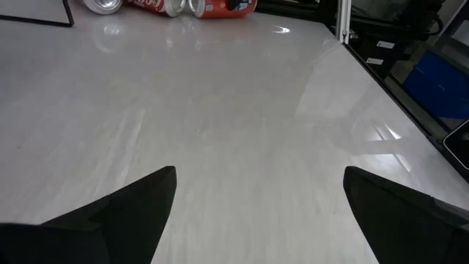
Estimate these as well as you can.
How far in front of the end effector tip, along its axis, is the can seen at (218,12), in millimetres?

394 mm.

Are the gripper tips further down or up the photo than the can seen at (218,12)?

Down.

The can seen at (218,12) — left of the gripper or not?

Yes.

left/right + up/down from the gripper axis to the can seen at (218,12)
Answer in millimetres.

45 mm to the left; 119 mm up.

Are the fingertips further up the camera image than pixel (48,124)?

No.

